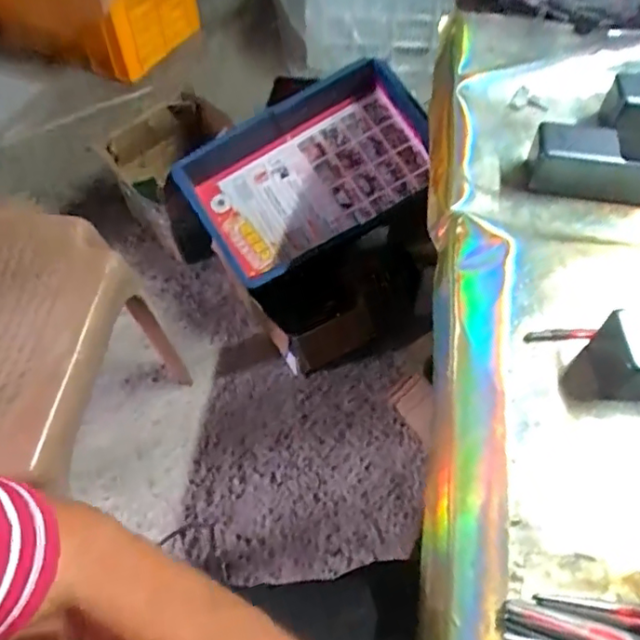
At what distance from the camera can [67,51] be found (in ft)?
3.86

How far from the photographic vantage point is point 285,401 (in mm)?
1030

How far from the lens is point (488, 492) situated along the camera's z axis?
0.41 metres

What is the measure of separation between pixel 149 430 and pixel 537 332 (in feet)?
2.41

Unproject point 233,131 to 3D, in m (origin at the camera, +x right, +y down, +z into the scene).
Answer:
(-0.146, -0.319, 0.996)

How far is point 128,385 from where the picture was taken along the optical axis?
1042 mm

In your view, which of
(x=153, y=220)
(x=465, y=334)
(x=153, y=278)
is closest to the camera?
(x=465, y=334)

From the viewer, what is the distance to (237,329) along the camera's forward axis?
106.9cm

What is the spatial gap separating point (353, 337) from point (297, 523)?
1.075 feet

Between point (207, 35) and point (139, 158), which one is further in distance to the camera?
point (207, 35)

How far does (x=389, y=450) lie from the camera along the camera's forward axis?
38.04 inches

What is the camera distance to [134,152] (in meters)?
1.09

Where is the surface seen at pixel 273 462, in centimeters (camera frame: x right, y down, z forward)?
(-7.6, 23.4, 97.5)

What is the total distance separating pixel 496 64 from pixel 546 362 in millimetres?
405

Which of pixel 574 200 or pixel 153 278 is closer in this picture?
pixel 574 200

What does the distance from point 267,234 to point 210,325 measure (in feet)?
0.71

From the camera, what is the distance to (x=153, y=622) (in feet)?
0.80

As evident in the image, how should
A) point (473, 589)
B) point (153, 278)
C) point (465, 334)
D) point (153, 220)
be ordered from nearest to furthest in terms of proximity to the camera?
point (473, 589) < point (465, 334) < point (153, 220) < point (153, 278)

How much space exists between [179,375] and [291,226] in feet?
1.08

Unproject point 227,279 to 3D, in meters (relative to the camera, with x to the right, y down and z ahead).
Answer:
(-0.166, -0.073, 1.063)

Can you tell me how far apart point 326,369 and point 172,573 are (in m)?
0.80

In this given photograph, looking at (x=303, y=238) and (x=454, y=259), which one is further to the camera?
(x=303, y=238)

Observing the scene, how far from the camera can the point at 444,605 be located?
385 millimetres
